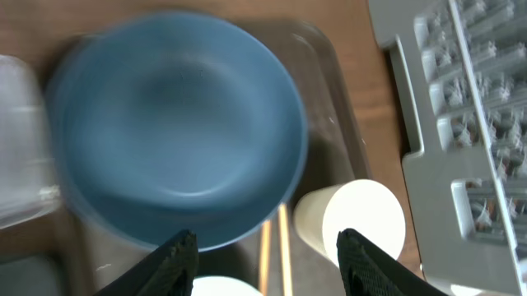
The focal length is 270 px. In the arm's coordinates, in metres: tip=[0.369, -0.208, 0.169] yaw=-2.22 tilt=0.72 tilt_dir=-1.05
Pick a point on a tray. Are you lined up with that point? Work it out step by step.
Tray: pixel (293, 39)
Going straight down, the gripper lands at: (206, 217)
Gap right in the image ≈ 0.093 m
Gap up in the image ≈ 0.205 m
Image right, in the arm's axes = (cos(yaw), sin(yaw)) = (cos(-2.22), sin(-2.22)) = (-0.605, -0.797)
Image up, in the arm's axes = (-sin(yaw), cos(yaw)) = (0.797, -0.605)
Move = gap right · image right + gap up · image up = 0.093 · (-0.605, -0.797) + 0.205 · (0.797, -0.605) = (0.107, -0.198) m
Target = tip + move = (0.369, -0.208) + (0.107, -0.198) = (0.476, -0.406) m
Length of the move = √(0.107² + (-0.198)²) = 0.225 m
Lined up (within 0.02 m)? 0.225 ≥ 0.02, so no
